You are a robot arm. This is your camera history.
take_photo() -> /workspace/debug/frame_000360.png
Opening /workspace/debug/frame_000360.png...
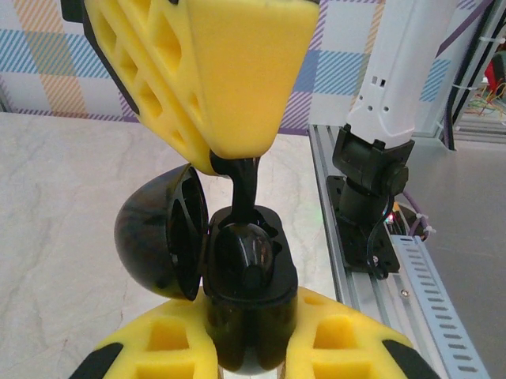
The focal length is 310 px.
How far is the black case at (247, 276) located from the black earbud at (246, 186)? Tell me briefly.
Close to 0.9 inches.
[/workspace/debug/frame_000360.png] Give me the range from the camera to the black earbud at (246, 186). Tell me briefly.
Maybe 3.3 inches.
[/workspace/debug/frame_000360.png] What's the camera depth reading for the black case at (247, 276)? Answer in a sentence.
I'd estimate 2.8 inches.
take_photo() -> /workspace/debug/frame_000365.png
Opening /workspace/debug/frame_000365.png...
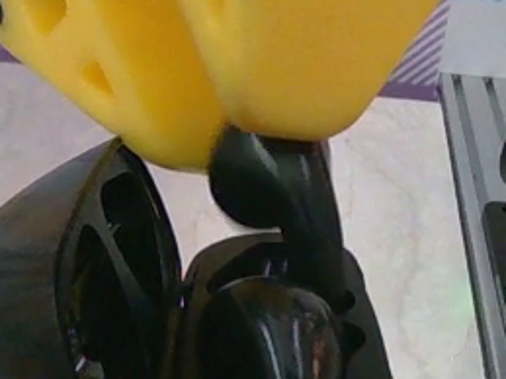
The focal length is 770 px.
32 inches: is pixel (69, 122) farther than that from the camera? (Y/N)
N
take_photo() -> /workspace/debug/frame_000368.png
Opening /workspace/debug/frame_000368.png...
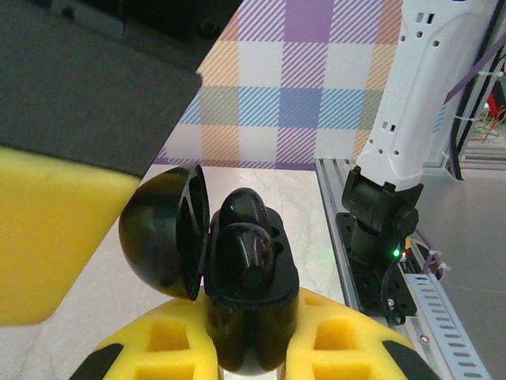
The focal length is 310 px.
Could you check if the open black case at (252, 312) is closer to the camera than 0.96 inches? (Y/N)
N
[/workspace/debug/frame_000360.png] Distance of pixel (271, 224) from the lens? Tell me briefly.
Somewhere near 3.6 inches.
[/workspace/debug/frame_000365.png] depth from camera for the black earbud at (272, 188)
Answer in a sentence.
I'd say 3.1 inches.
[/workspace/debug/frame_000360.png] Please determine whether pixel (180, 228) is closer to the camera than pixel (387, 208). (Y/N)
Y
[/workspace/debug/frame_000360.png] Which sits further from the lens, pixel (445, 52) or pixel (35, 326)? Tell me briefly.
pixel (445, 52)
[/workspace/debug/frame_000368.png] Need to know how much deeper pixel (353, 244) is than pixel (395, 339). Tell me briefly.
15.4 inches, approximately.
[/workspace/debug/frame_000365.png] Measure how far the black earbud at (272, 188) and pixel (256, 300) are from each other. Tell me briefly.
~0.7 inches
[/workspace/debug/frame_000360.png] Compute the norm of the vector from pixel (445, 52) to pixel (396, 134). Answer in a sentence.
I'd say 16.1 inches.
